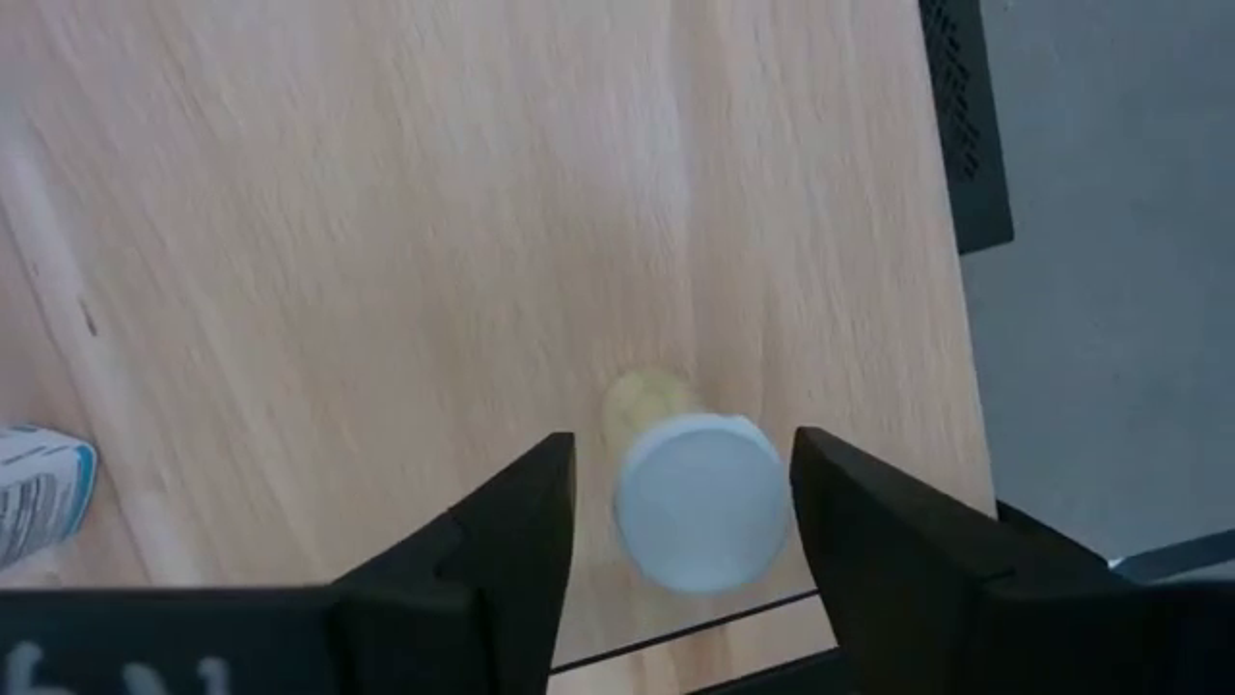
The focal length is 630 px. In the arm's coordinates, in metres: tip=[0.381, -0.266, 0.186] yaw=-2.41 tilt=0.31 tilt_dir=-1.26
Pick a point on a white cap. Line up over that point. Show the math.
White cap: pixel (699, 497)
Going straight down, the gripper lands at: (686, 459)
Error right in the image ≈ -0.003 m
Error up in the image ≈ -0.002 m
Image right, in the arm's axes = (cos(yaw), sin(yaw)) = (cos(-2.41), sin(-2.41)) = (-0.744, -0.668)
Image up, in the arm's axes = (-sin(yaw), cos(yaw)) = (0.668, -0.744)
Move = error right × image right + error up × image up = -0.003 × (-0.744, -0.668) + (-0.002) × (0.668, -0.744) = (0.001, 0.003) m
New position = tip + move = (0.381, -0.266) + (0.001, 0.003) = (0.382, -0.263) m
Length of the move = √(0.001² + 0.003²) = 0.003 m
Already lined up (within 0.02 m)? 0.003 < 0.02, so yes
